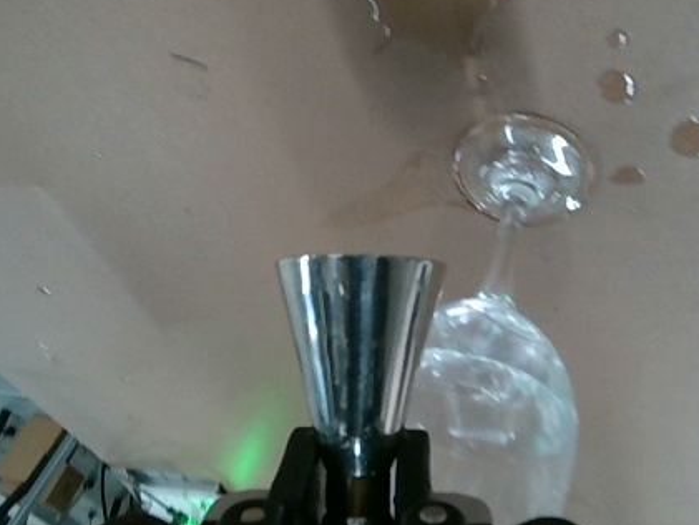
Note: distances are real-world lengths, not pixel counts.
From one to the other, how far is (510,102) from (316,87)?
0.313ft

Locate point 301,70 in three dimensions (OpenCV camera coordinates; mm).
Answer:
(-23, -93, 313)

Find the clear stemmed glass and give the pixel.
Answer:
(502, 381)

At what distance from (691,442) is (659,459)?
37mm

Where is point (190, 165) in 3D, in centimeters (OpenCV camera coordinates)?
(-9.5, -5.8, 39.2)

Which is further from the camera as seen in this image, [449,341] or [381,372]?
[449,341]

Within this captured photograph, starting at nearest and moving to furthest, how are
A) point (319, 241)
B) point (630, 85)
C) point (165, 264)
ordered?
point (630, 85), point (319, 241), point (165, 264)

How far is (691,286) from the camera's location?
1.097 feet

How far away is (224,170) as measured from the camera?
0.39 meters

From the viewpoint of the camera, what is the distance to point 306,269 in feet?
0.47

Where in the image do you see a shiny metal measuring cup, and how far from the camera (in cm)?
(357,331), 14.1 cm

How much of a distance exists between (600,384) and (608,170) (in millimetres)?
186

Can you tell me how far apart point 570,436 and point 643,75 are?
0.492 ft

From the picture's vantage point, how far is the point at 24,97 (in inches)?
15.46

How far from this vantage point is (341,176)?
358mm

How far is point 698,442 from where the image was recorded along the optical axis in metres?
0.44

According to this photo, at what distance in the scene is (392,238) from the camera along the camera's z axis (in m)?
0.38

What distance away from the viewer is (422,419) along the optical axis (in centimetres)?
23.0

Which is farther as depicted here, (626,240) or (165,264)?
(165,264)
